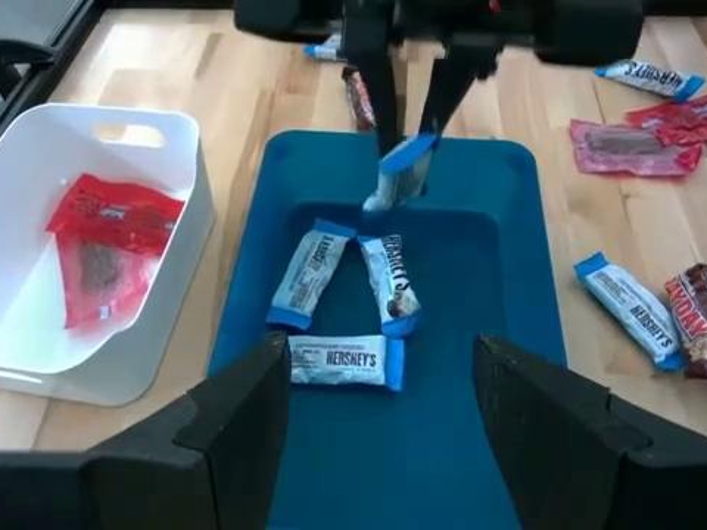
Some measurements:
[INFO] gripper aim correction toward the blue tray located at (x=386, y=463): right by 0.02 m / down by 0.15 m
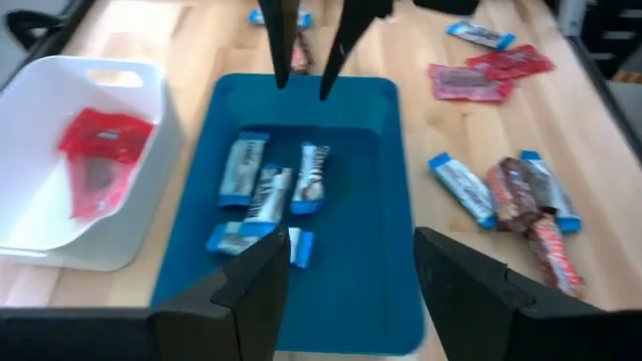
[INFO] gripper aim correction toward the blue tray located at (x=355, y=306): right by 0.02 m / down by 0.14 m
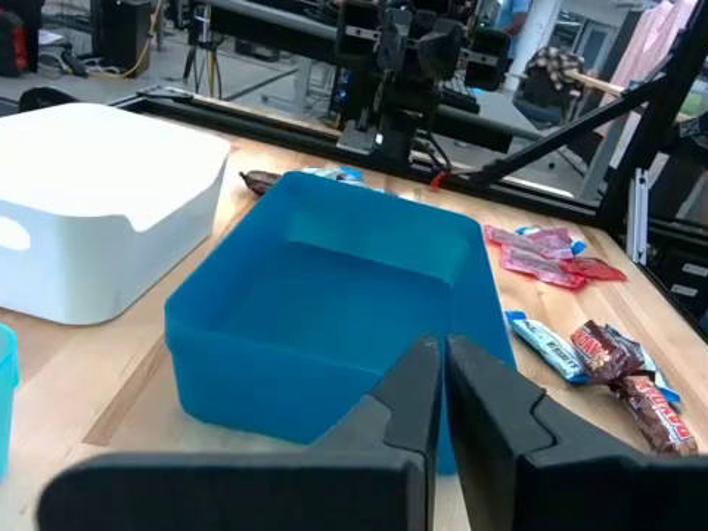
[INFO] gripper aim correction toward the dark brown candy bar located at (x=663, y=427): right by 0.17 m / down by 0.16 m
